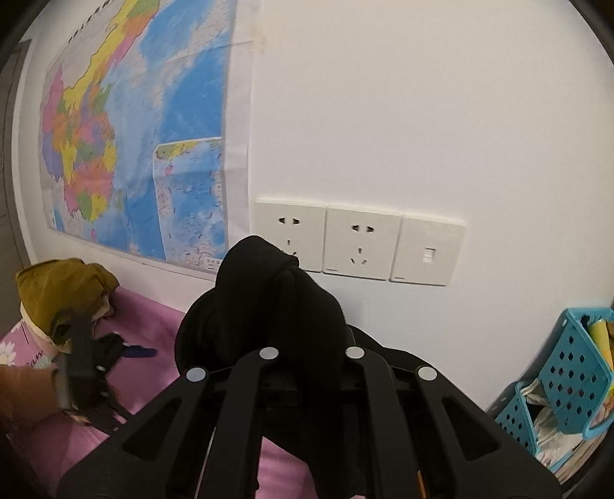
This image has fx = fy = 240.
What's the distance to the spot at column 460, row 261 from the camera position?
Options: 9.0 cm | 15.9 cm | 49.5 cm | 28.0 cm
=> 28.0 cm
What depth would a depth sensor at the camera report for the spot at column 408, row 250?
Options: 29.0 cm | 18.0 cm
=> 29.0 cm
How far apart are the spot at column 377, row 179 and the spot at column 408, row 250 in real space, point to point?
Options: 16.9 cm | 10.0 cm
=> 10.0 cm
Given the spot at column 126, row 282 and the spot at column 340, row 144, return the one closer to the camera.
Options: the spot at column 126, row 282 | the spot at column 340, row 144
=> the spot at column 340, row 144
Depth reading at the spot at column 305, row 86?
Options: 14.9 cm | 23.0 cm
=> 23.0 cm
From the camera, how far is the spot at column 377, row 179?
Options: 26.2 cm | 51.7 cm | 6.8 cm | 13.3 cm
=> 26.2 cm
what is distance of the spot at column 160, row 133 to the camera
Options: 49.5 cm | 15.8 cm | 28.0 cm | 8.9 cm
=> 28.0 cm
